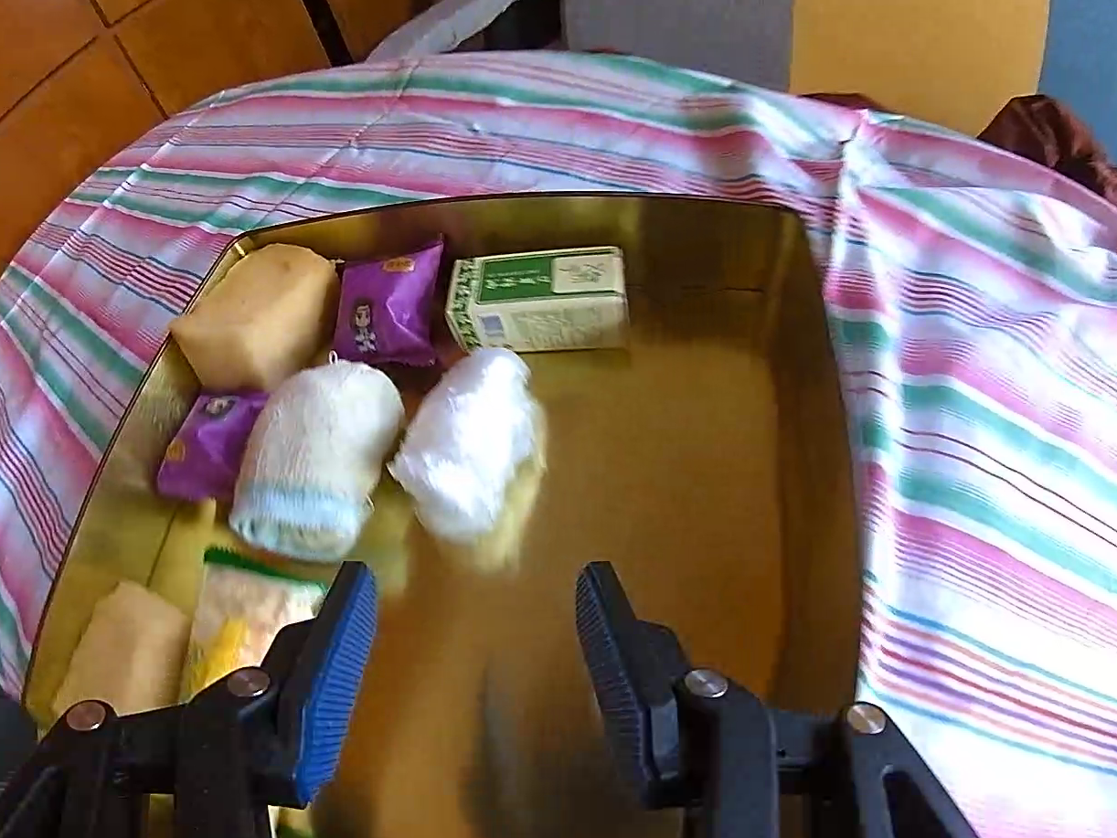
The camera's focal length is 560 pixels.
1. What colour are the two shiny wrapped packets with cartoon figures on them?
Purple
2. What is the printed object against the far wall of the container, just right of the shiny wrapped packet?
Box
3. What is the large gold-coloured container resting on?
A striped cloth
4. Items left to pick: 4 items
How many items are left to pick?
There are 4 items left to pick.
5. Is the green-and-white carton located at column 537, row 299 more than 2 cm in width? Write 1 for yes and 0 for no.
1
